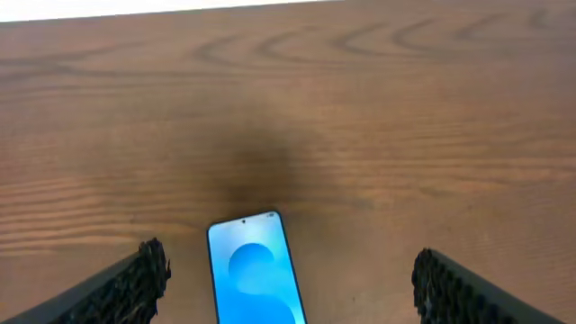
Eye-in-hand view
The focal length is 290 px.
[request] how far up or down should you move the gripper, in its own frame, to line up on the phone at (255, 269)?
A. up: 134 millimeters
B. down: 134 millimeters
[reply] B
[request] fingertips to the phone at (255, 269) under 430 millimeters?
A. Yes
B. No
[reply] A
